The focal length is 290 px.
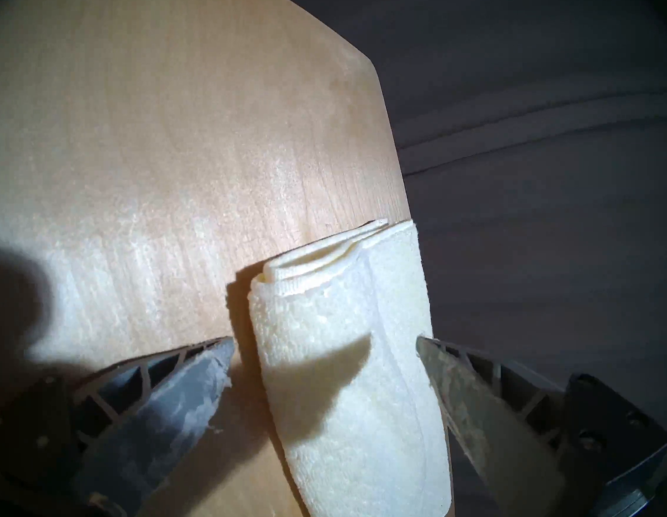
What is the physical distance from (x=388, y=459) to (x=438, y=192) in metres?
0.784

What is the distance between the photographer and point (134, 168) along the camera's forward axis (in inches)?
3.59

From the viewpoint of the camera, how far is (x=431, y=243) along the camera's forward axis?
878mm

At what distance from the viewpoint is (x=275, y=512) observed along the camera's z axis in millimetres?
120

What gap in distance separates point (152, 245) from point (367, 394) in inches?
4.95

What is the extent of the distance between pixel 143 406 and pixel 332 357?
0.078 m

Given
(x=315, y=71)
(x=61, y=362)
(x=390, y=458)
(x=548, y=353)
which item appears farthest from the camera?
(x=548, y=353)

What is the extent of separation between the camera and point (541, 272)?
0.737m

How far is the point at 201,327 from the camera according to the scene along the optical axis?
0.106 metres

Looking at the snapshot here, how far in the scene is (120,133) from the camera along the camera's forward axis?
8.7 centimetres

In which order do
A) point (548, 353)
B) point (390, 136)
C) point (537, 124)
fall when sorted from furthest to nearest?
point (548, 353)
point (537, 124)
point (390, 136)

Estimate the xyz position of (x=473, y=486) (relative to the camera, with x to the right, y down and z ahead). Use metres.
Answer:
(0.539, 0.867, 0.943)

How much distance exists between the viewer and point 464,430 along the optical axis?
7.9cm

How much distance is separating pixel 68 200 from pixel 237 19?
13.8 cm

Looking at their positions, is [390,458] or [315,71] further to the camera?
[315,71]

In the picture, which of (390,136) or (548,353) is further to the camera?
(548,353)

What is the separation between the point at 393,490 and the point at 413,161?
0.826 meters

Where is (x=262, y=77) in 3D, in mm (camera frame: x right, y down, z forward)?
(-40, -104, 154)

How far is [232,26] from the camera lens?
13.7 cm

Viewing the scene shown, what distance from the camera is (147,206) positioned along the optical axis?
0.095m

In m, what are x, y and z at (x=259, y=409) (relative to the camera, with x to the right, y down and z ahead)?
(-0.034, 0.069, 0.124)

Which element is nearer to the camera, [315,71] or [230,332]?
[230,332]

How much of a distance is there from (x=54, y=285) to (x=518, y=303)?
949 millimetres
